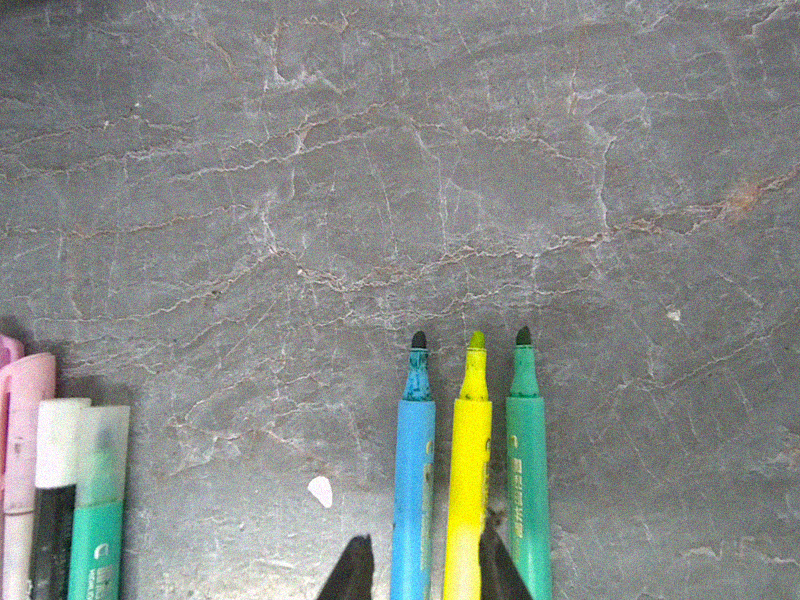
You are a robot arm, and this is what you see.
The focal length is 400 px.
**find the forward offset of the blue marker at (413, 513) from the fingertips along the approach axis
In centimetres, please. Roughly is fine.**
about 4 cm

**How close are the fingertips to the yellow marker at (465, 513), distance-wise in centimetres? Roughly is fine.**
about 6 cm

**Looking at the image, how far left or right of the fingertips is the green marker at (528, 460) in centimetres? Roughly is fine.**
right: 4 cm

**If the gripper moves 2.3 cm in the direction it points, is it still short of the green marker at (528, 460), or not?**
yes

